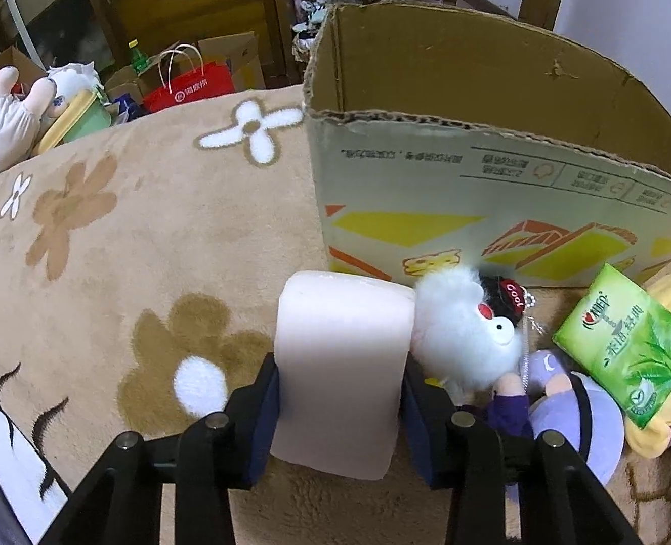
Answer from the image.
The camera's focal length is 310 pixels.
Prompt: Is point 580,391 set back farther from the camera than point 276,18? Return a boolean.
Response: False

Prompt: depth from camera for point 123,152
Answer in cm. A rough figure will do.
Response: The camera is 26 cm from point 123,152.

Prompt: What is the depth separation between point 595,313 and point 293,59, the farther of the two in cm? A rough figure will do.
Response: I'd say 82 cm.

